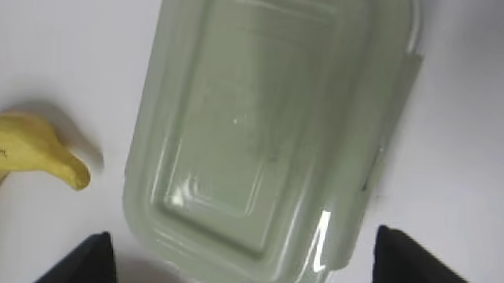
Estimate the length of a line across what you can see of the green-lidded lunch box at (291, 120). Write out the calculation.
Real span ≈ 10.2 cm
Endpoints: (144, 89), (386, 141)
Apparent span = √((386 − 144)² + (141 − 89)²) = 248 px
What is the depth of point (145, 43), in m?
0.276
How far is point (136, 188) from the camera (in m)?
0.219
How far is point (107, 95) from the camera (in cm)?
29.2
